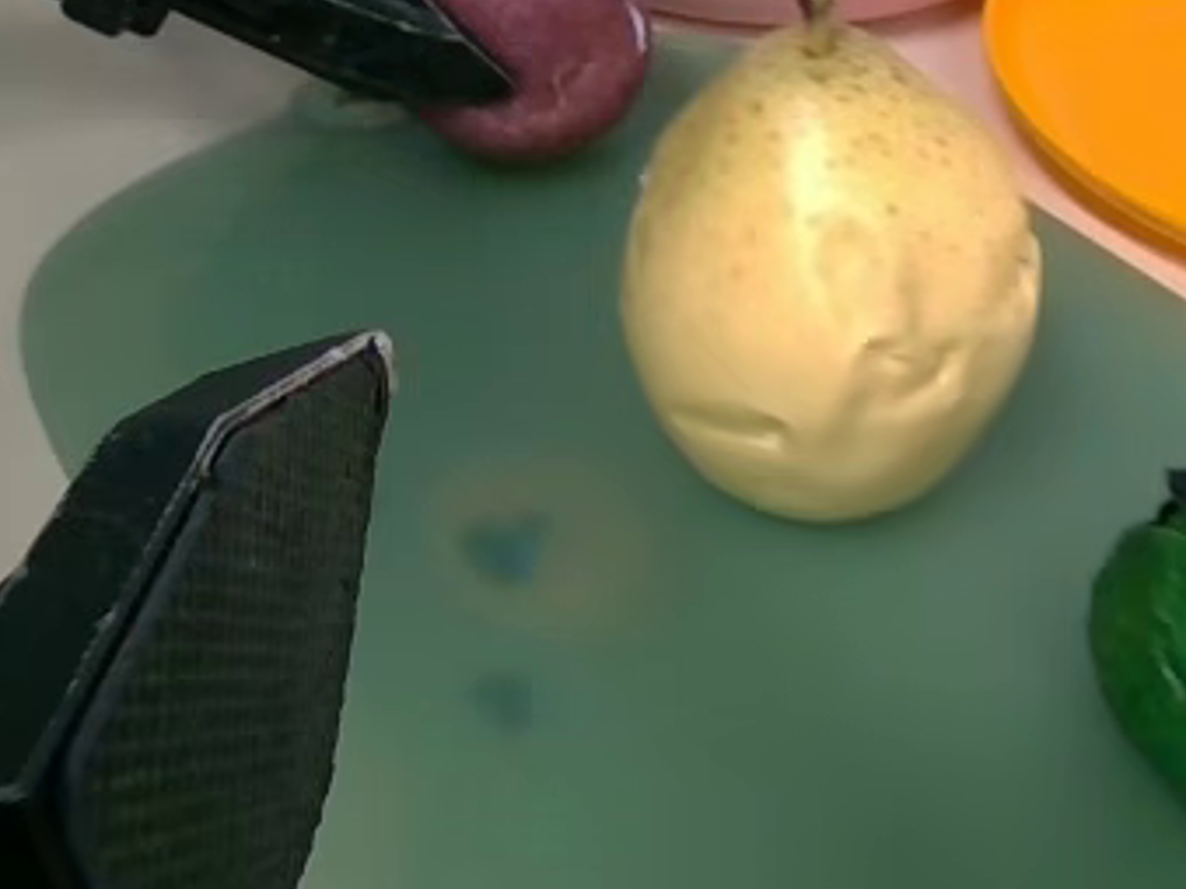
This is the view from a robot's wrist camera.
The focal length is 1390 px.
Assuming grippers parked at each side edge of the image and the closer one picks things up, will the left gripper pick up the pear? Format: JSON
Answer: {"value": "no"}
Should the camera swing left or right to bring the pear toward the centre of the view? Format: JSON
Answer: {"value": "right"}
